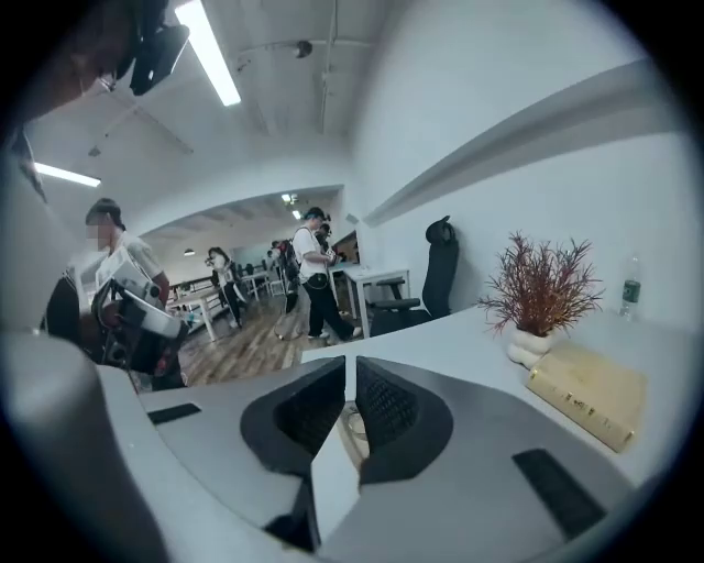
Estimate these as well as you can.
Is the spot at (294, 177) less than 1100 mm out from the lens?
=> Nope
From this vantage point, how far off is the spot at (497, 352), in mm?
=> Roughly 306 mm.
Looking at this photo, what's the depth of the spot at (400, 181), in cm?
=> Maybe 123.0 cm.
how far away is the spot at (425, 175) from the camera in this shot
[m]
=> 0.992 m or so.
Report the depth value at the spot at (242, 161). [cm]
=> Depth: 208.5 cm.
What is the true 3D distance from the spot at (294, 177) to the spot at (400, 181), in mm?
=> About 1868 mm, straight-line.
